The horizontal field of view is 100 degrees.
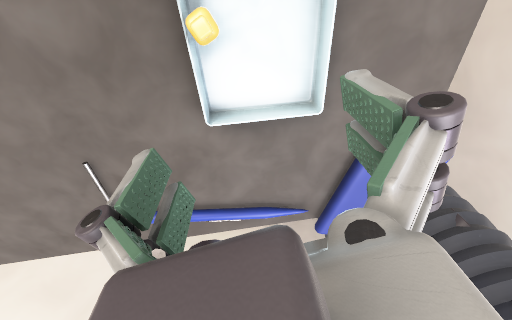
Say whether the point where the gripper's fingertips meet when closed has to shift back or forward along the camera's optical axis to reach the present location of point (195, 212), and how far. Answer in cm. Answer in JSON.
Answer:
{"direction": "forward", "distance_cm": 18.5}

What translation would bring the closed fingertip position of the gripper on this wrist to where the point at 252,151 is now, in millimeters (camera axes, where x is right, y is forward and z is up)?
(-4, 142, 3)

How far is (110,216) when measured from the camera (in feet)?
0.294

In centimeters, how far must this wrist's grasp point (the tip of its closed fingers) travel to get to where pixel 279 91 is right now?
11.9

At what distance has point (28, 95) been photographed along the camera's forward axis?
21.1 cm

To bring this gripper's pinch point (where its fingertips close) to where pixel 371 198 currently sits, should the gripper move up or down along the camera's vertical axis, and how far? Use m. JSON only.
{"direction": "down", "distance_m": 0.018}

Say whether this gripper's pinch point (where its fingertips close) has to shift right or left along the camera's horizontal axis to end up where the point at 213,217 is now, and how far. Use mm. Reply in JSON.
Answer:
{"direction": "left", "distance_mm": 63}

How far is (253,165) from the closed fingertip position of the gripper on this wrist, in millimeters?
156

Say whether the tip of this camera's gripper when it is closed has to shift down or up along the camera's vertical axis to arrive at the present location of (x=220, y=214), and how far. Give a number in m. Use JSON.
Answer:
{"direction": "down", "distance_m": 0.090}

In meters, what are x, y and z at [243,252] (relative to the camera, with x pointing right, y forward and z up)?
(-0.002, 0.028, -0.012)

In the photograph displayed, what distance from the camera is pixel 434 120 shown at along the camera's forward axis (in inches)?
2.66

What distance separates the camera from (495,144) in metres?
0.843

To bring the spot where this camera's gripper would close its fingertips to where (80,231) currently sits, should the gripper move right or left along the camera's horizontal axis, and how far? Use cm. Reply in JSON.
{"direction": "left", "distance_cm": 7.1}

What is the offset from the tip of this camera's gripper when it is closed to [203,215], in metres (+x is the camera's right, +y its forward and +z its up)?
(-0.078, 0.184, -0.090)

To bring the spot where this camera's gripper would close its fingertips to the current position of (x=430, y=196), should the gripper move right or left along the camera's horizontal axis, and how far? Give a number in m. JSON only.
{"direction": "right", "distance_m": 0.069}

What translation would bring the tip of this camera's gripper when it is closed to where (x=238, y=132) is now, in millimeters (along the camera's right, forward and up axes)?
(-21, 123, 26)

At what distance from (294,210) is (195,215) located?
153mm

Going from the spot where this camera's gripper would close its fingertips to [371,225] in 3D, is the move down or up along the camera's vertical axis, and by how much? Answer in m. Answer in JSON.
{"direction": "down", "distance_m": 0.022}
